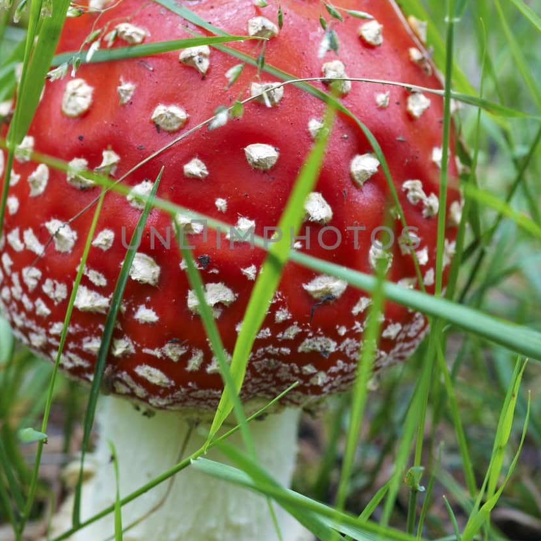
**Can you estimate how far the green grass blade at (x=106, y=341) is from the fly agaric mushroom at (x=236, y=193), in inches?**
My estimate is 1.4 inches.

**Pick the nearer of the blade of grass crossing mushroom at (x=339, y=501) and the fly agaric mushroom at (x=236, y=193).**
The blade of grass crossing mushroom sits closer.

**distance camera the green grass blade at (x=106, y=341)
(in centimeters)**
Looks like 22.5 centimeters.

